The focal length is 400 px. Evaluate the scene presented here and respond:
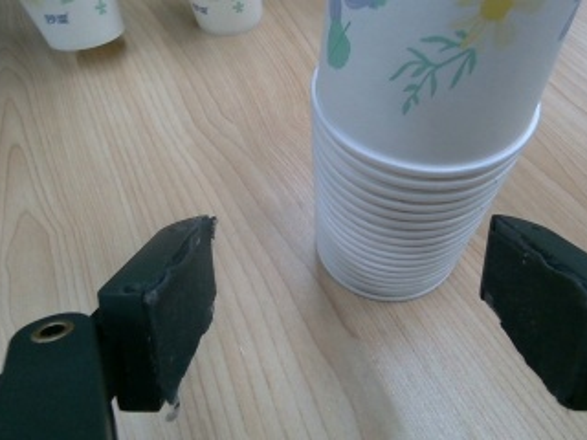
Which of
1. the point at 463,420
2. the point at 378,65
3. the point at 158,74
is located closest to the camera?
the point at 378,65

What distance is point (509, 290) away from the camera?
3.40 inches

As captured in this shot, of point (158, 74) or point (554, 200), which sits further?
point (158, 74)

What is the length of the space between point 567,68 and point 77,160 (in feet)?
1.092

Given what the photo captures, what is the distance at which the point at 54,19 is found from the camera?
267 millimetres

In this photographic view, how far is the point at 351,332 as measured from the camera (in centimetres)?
18.0

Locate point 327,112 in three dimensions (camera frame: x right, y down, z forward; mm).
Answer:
(10, -32, 119)

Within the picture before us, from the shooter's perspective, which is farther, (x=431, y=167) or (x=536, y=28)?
(x=431, y=167)

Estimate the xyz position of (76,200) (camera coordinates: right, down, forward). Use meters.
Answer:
(-0.123, -0.011, 0.233)

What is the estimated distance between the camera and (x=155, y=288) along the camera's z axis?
6.9 cm

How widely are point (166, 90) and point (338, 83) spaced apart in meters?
0.208

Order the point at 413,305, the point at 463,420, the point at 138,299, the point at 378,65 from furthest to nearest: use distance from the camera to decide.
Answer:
1. the point at 413,305
2. the point at 463,420
3. the point at 378,65
4. the point at 138,299

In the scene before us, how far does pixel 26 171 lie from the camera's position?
0.812 ft

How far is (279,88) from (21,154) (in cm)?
16.8

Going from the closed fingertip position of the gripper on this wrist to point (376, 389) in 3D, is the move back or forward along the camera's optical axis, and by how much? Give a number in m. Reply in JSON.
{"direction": "forward", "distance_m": 0.054}

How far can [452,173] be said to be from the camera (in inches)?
4.20

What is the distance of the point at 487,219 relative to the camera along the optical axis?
0.205 meters

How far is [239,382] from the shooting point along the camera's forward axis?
172 millimetres

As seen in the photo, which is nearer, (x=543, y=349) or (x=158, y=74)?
(x=543, y=349)

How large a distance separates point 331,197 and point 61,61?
27.1cm

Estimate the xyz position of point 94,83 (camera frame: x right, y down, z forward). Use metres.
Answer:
(-0.141, -0.097, 0.290)

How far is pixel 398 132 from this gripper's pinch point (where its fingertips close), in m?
0.033

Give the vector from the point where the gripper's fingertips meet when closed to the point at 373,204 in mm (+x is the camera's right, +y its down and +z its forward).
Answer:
(10, -11, 16)

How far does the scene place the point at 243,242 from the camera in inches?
8.26

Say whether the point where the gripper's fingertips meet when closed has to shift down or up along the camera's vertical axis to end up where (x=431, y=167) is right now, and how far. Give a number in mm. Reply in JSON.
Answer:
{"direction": "up", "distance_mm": 21}

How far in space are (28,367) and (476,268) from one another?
185 mm
